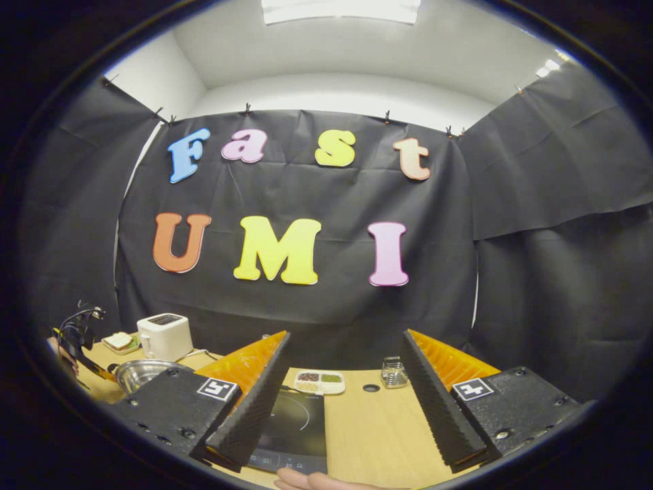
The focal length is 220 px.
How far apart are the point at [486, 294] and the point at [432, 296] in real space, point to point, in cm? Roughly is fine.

25 cm.

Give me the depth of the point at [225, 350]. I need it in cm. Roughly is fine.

81 cm.

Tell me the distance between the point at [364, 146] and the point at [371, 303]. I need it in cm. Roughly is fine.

87 cm.

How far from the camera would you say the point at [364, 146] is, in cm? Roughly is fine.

103 cm.

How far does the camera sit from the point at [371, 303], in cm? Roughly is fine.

85 cm.

